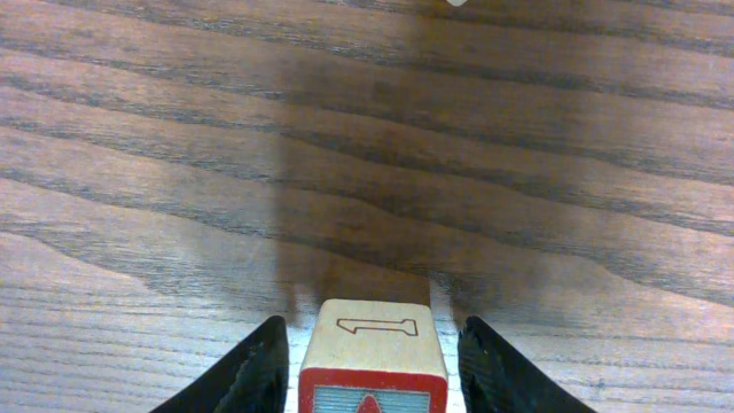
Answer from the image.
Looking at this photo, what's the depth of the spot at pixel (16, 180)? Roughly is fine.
4 in
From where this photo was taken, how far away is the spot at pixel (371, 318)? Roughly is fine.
4 in
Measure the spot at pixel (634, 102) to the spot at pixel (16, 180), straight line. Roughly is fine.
6 in
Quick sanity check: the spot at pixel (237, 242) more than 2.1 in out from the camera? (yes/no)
yes
